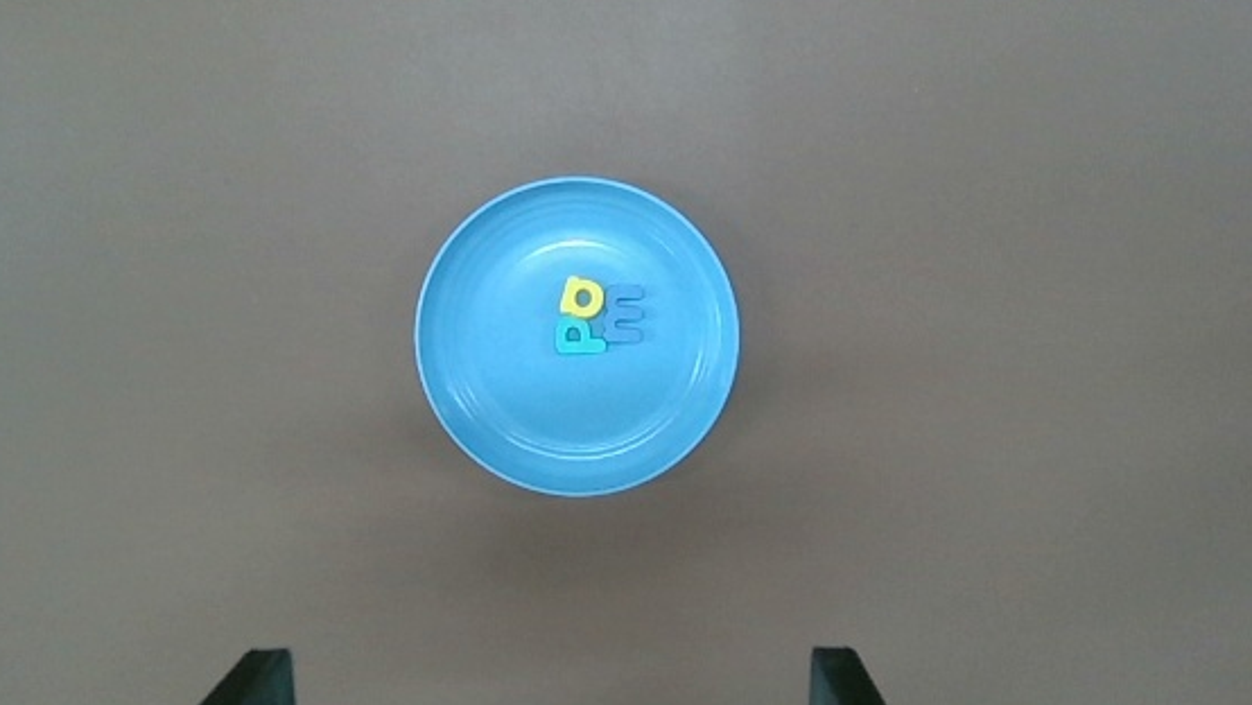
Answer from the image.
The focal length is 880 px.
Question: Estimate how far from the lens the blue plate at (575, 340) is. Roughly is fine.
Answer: roughly 0.55 m

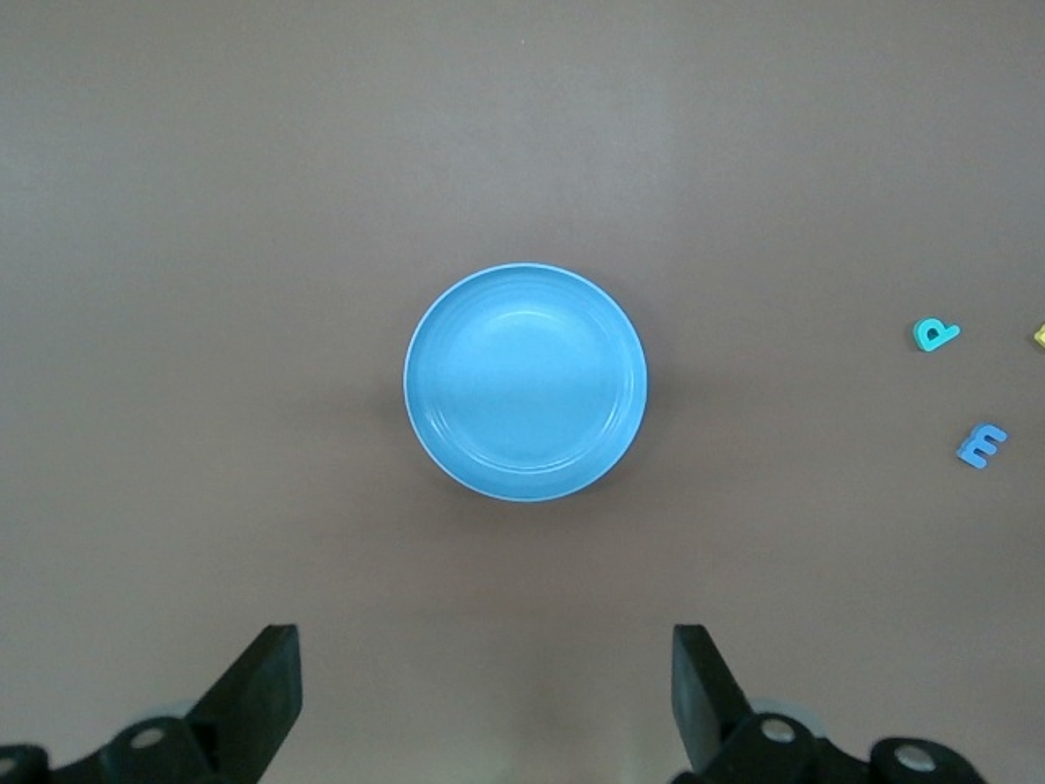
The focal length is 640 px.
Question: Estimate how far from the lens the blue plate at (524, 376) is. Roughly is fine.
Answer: roughly 0.53 m

